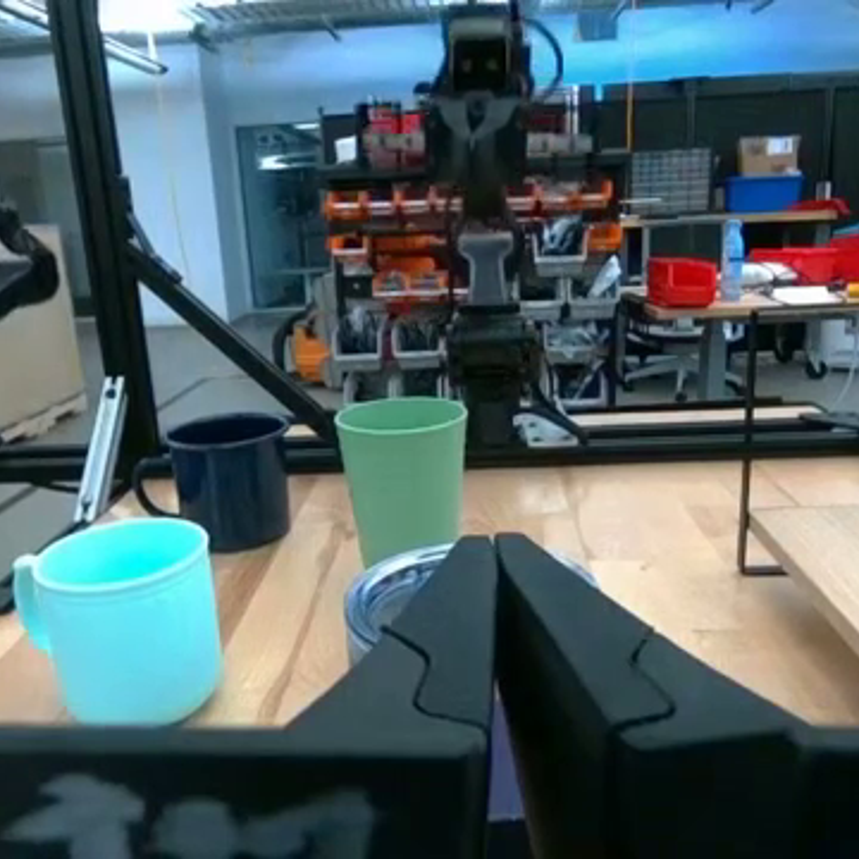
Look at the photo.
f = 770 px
To bring the cyan mug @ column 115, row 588 to the middle of the view, should the viewport pan right or left?
a: right
b: left
b: left
If the aim is to nudge the cyan mug so it ends up further from the green cup, should the gripper contact the cyan mug on its left or right side from the camera's perspective?
a: right
b: left
a: right
